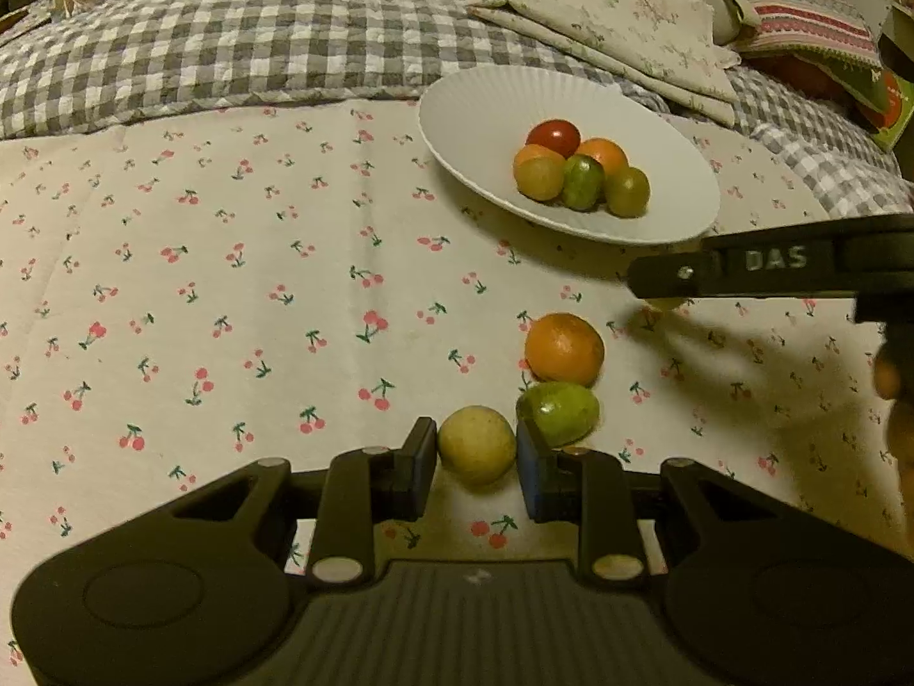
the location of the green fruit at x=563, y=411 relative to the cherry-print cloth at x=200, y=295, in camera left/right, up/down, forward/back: 17.6 centimeters to the right, 4.9 centimeters down and 2.5 centimeters back
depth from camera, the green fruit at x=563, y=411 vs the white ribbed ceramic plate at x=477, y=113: closer
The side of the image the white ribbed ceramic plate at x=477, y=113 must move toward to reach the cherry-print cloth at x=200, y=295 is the left.
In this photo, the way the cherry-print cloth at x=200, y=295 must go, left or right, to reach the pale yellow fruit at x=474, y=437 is right.
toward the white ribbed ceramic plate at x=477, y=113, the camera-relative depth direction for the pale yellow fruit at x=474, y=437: farther
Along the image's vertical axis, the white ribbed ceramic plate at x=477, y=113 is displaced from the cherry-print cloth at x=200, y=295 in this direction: up.
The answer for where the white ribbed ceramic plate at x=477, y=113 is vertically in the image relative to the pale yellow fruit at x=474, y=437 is up.
